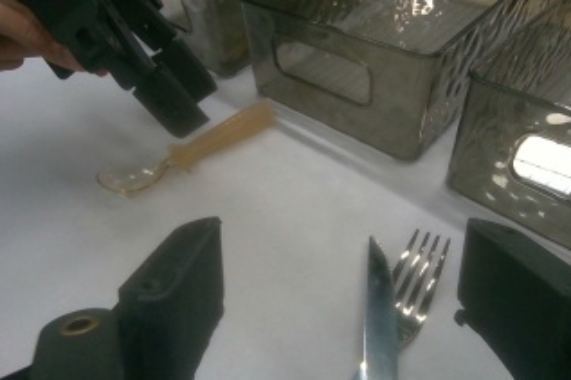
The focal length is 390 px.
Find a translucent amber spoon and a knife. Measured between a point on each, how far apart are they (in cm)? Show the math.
Translucent amber spoon: at (251, 121), depth ≈ 28.3 cm
Knife: at (380, 339), depth ≈ 17.9 cm
Offset in the image plane ≈ 14.5 cm
Depth offset = 28.3 − 17.9 = 10.4 cm
Straight-line distance = √(offset in the image plane² + depth offset²) = √(14.5² + 10.4²) = 17.8 cm
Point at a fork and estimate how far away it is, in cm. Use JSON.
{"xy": [413, 276], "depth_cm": 20.3}
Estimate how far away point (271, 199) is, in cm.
24.8
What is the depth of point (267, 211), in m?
0.24
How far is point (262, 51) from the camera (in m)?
0.28
